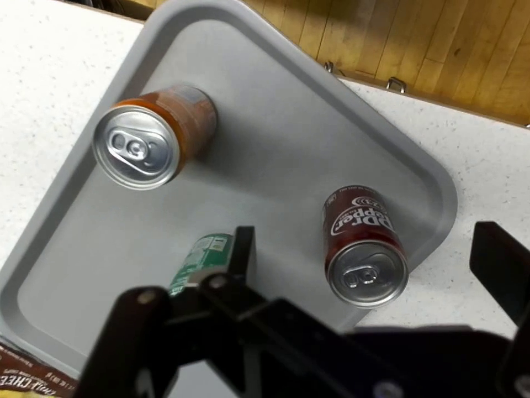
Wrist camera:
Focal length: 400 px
(1) Planning a pinch grasp on the brown dr pepper can at (359,221): how wide is it? Use inches.
Solution: 2.0 inches
(2) Please tell me whether the green sprite can at (204,256) or the brown dr pepper can at (359,221) is farther from the camera.
Solution: the green sprite can
